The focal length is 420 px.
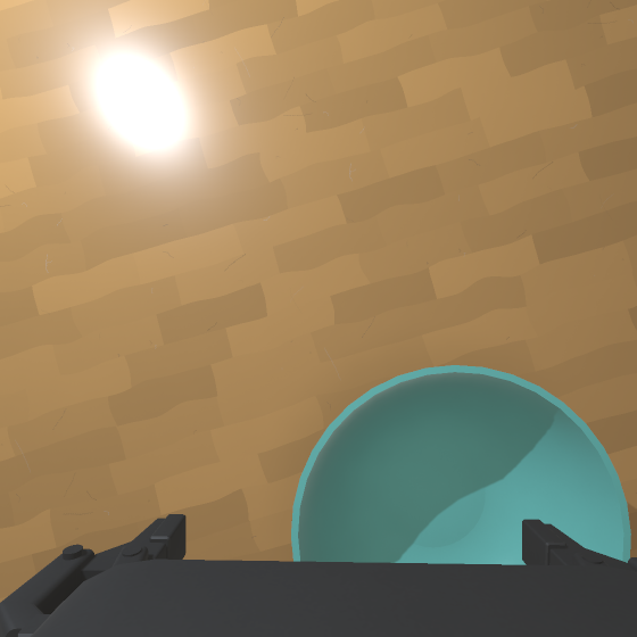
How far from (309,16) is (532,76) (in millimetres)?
131

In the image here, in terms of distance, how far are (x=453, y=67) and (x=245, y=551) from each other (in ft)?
0.959

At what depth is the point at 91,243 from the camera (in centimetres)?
23.9

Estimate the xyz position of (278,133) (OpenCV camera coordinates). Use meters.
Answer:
(-0.023, -0.105, 0.239)

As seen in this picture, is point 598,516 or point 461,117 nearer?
point 598,516

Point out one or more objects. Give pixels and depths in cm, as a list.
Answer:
- bowl [455,474]: 22.5 cm

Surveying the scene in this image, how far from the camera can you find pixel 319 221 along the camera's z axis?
0.236m

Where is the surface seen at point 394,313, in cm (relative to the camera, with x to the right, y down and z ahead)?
(4.2, -0.3, 23.3)

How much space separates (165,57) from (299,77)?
0.257ft

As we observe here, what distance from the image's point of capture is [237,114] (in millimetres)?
240

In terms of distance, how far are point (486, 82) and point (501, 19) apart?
3.7 centimetres

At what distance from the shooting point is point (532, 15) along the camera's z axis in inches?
9.41

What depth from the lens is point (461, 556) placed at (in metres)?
0.222

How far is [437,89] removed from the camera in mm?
238

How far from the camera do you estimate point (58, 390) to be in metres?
0.235

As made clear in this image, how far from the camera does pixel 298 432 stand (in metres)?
0.232

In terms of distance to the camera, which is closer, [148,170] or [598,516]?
[598,516]
